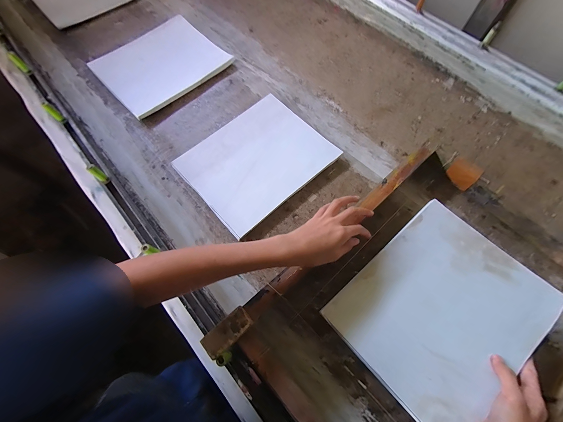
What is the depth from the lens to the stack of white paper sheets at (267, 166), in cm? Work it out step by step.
Edge pixels: (205, 202), (304, 121)
Physical size across the line of sight ≈ 26.1 cm
Apparent size = sqrt((304 - 205)^2 + (202 - 121)^2) = 128 px
Focal length ≈ 250 px
Depth = focal length * physical size / apparent size = 250 * 26.1 / 128 = 51.0 cm
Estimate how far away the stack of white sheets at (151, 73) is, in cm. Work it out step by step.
Edge pixels: (88, 66), (234, 59)
Physical size across the line of sight ≈ 35.7 cm
Apparent size = sqrt((234 - 88)^2 + (66 - 59)^2) = 146 px
Depth = focal length * physical size / apparent size = 250 * 35.7 / 146 = 61.1 cm
